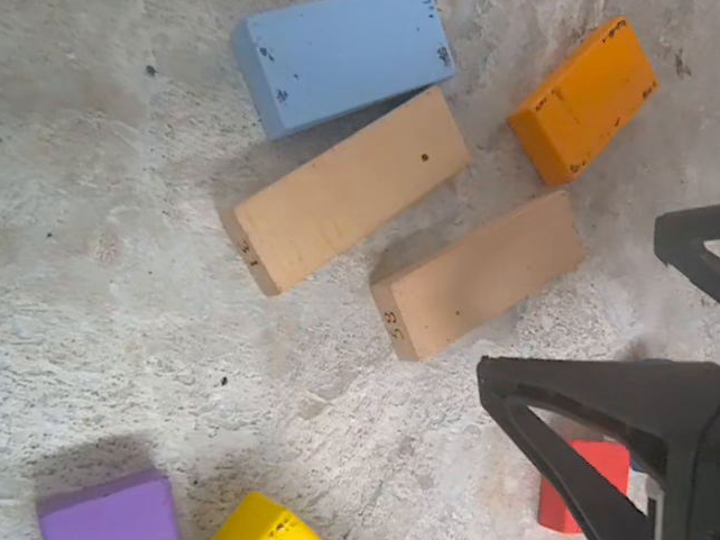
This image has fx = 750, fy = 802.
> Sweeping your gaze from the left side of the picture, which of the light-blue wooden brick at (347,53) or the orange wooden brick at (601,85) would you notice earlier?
the light-blue wooden brick
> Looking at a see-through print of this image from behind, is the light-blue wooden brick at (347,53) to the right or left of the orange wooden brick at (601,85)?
right
